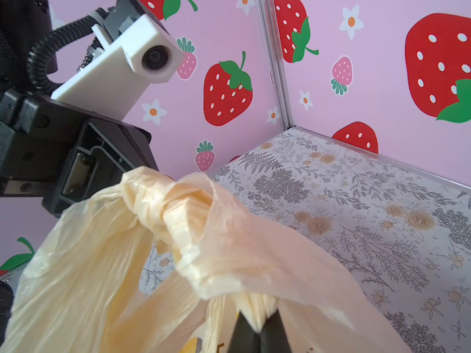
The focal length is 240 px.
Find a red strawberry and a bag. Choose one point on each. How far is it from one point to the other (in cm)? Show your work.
Red strawberry: at (229, 94), depth ≈ 75.7 cm
Bag: at (63, 308), depth ≈ 11.2 cm
Offset in the image plane ≈ 27.3 cm
Depth offset = 75.7 − 11.2 = 64.5 cm
Distance = √(offset in the image plane² + depth offset²) = √(27.3² + 64.5²) = 70.0 cm
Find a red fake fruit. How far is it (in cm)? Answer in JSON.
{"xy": [356, 134], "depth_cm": 66.5}
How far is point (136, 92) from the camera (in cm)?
18.7
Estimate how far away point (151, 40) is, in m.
0.158
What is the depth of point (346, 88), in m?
0.627
